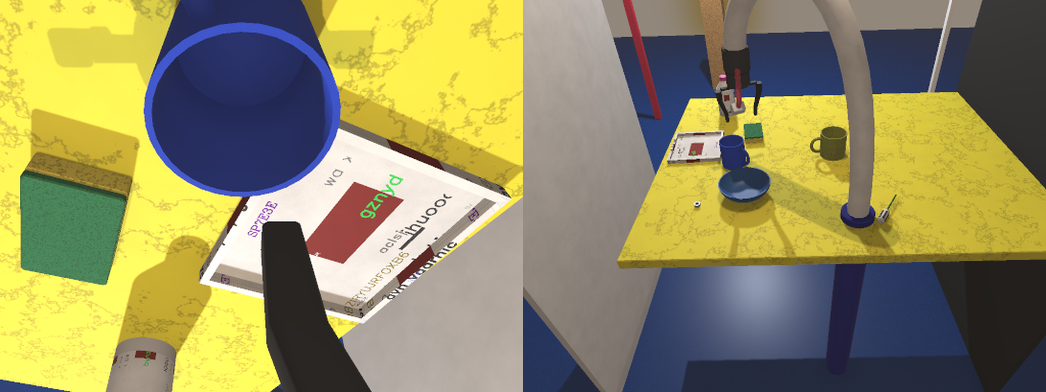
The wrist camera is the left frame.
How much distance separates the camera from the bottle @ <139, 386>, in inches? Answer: 15.0 in.
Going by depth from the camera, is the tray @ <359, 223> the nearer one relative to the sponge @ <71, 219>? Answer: No.
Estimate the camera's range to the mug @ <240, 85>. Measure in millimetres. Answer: 230 mm.
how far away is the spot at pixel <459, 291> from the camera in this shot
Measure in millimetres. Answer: 625 mm.
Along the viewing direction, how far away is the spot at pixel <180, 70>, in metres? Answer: 0.218 m.
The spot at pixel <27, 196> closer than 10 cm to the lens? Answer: No.
